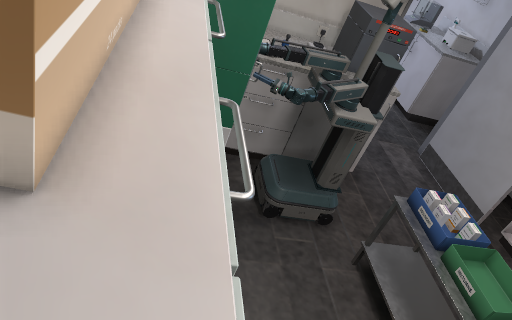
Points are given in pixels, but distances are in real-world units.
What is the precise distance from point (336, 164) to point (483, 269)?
1.047m

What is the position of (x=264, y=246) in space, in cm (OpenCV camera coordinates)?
(5.5, 56.1, 264.2)

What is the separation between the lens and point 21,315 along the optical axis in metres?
0.182

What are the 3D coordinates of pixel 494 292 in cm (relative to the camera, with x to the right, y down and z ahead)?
(119.2, 66.2, 203.5)

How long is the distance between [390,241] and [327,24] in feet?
5.833

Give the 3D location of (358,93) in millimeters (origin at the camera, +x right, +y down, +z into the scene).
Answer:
(585, -380, 2325)

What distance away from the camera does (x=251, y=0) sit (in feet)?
4.841

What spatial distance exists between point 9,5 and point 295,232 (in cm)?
275.3

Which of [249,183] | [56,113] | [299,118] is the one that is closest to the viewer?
[56,113]

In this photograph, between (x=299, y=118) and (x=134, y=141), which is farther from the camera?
(x=299, y=118)

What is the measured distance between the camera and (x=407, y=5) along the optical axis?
129.35 inches

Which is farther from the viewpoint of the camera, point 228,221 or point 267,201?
point 267,201

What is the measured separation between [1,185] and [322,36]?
3.321m

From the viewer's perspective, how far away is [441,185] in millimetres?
3982

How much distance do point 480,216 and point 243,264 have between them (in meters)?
2.253

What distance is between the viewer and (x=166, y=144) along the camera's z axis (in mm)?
311

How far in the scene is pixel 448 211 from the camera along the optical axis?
2.240 metres

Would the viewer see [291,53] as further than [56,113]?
Yes

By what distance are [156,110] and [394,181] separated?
3.742 meters

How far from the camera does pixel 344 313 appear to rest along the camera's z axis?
242.8cm

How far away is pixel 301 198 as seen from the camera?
2.791 m

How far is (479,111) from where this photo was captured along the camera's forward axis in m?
3.696

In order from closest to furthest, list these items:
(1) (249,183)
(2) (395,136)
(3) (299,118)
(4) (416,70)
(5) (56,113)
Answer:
(5) (56,113), (1) (249,183), (3) (299,118), (2) (395,136), (4) (416,70)
